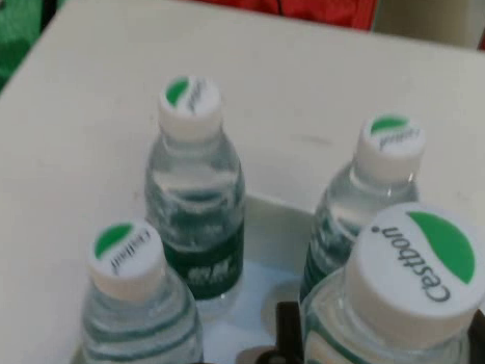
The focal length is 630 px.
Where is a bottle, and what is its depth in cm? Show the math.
Location: (141, 323)
Edge pixels: (83, 344), (192, 297)
Size in the image = sqrt((192 - 83)^2 + (344 - 297)^2) = 119 px
Real size: about 5.5 cm
Distance from the camera = focal length * real size / size in the image = 630 * 5.5 / 119 = 29.1 cm
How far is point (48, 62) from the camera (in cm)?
61.9
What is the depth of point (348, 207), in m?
0.33
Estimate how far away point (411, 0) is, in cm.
163.3
